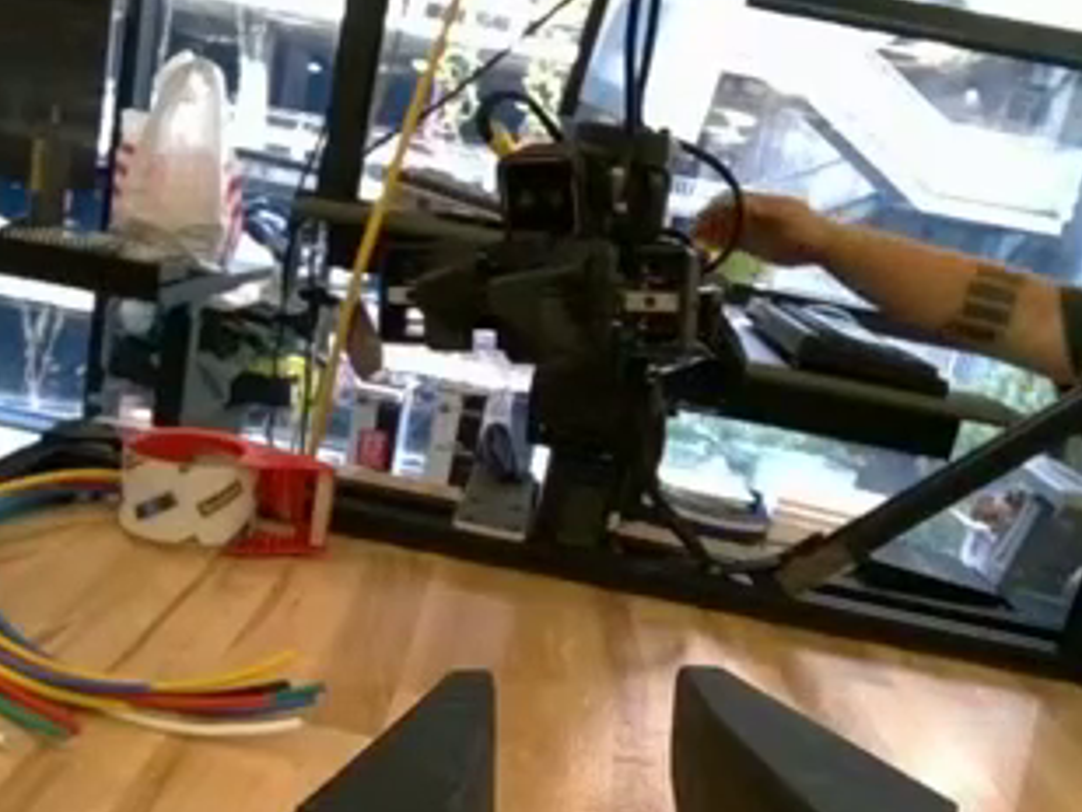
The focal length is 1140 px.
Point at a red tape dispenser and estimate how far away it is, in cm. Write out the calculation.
Location: (239, 495)
Endpoints: (124, 476), (331, 512)
Size in pixels = √((331 − 124)² + (512 − 476)²) = 210 px
True size ≈ 13.0 cm
Depth = focal length × true size ÷ size in pixels = 1140 × 13.0 ÷ 210 = 70.6 cm
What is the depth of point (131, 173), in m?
2.243
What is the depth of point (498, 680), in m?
0.606
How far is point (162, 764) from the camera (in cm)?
46.7
